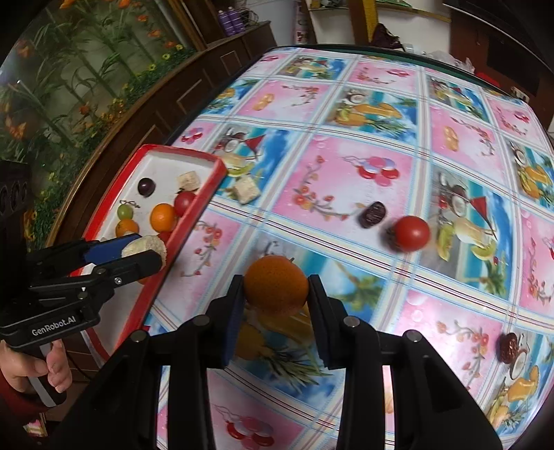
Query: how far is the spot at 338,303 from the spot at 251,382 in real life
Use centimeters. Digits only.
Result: 12.1
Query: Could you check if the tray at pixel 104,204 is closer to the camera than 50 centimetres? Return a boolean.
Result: True
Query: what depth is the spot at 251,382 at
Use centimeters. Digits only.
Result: 14.5
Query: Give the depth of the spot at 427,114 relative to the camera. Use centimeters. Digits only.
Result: 21.2
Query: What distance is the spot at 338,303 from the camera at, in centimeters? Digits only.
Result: 9.0
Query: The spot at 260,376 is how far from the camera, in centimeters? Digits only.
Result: 14.6
